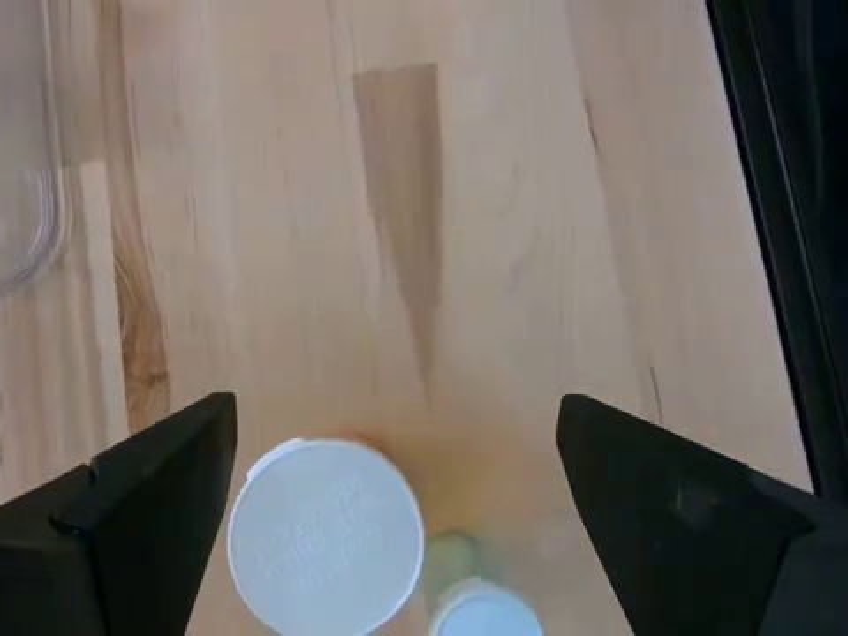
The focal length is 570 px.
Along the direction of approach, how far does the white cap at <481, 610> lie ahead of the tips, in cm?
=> 3.7 cm
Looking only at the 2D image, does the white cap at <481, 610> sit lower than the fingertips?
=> Yes
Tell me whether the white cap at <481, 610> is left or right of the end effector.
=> Right
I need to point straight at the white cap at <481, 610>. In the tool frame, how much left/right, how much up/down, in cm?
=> Right: 2.8 cm, down: 8.7 cm
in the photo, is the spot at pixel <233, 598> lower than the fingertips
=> Yes
